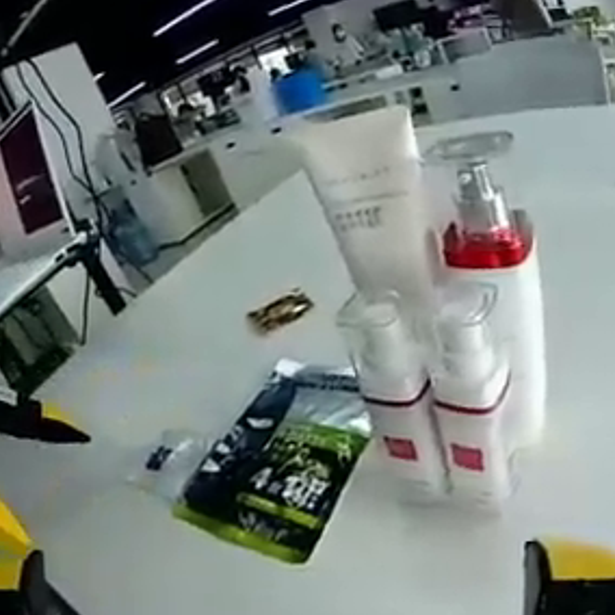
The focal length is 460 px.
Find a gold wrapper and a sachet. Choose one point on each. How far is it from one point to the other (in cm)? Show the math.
Gold wrapper: pixel (280, 308), depth ≈ 47.7 cm
Sachet: pixel (165, 458), depth ≈ 34.5 cm
Difference across the image ≈ 15.6 cm
Depth difference = 47.7 - 34.5 = 13.2 cm
Distance = √(difference across the image² + depth difference²) = √(15.6² + 13.2²) = 20.4 cm
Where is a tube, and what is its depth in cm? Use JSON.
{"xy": [358, 202], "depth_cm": 19.9}
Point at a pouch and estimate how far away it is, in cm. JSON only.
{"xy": [280, 464], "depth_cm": 28.7}
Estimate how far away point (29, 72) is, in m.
3.15
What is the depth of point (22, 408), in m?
0.30
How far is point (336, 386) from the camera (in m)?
0.33
